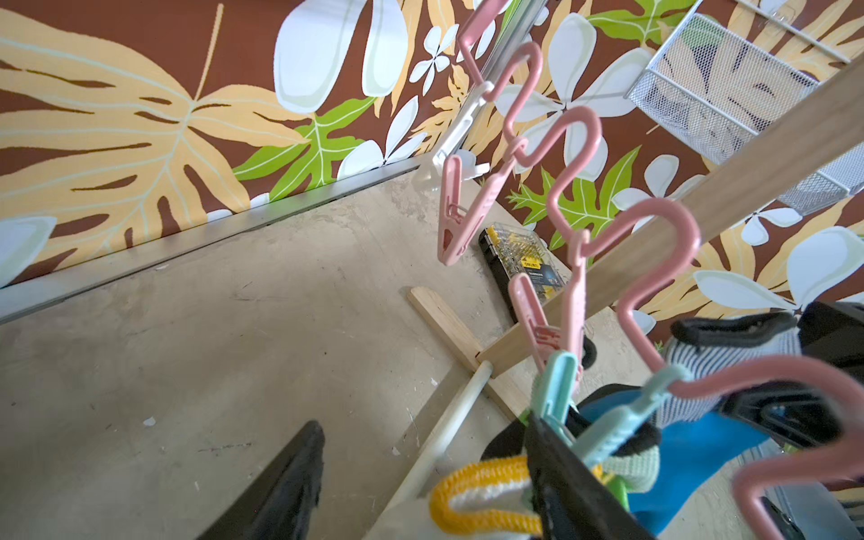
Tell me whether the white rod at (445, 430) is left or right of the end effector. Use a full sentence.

The lateral correction needed for the white rod at (445, 430) is to the right.

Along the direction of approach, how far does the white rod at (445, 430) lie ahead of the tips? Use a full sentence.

Looking down the gripper's axis, the fingertips are behind the white rod at (445, 430) by 112 millimeters.

